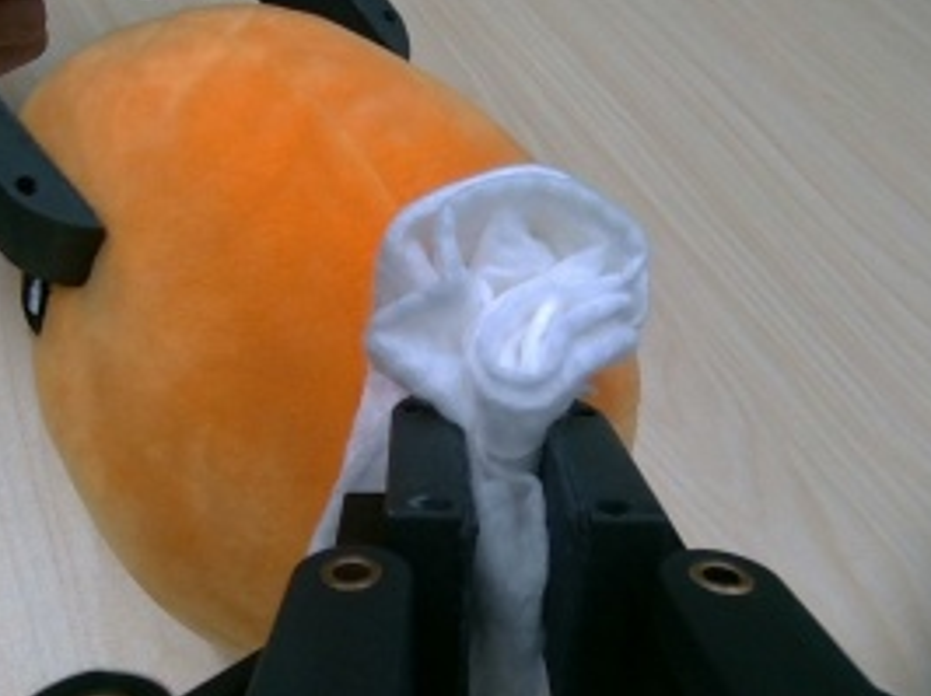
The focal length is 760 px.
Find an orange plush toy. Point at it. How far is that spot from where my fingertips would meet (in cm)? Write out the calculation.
Where the fingertips would meet: pixel (476, 439), depth ≈ 11.2 cm
Orange plush toy: pixel (250, 138), depth ≈ 12.5 cm
Forward = object depth - fingertip depth = 12.5 - 11.2 = 1.3 cm
Right of the fingertips ≈ -3.6 cm
Down from the fingertips ≈ -4.9 cm
Total distance = sqrt(forward^2 + right^2 + down^2) = sqrt(1.3^2 + (-3.6)^2 + (-4.9)^2) = 6.2 cm
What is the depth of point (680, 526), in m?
0.222
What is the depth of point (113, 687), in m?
0.058
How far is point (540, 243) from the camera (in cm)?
9.5
